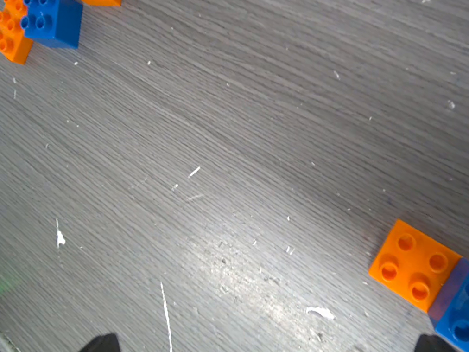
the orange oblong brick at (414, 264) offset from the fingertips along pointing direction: 2 in
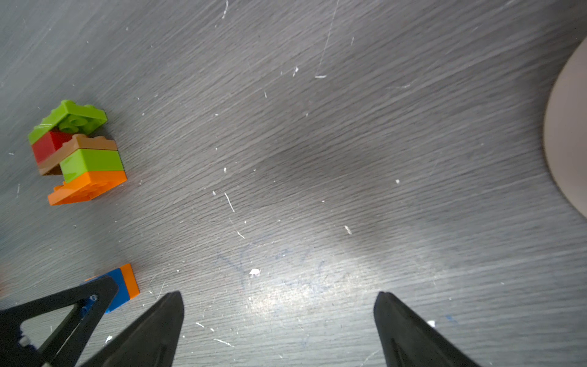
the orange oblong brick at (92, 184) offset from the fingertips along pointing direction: 4 in
